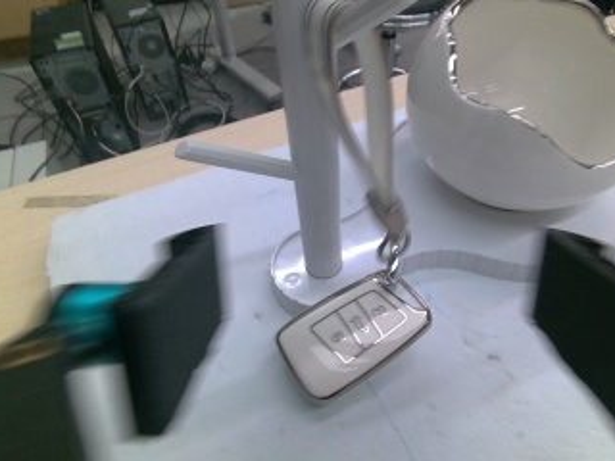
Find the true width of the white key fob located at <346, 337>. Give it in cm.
Around 4.0cm across.
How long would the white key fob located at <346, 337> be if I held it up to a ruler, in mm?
About 71mm, I think.
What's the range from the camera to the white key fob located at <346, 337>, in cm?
Depth: 18.9cm.
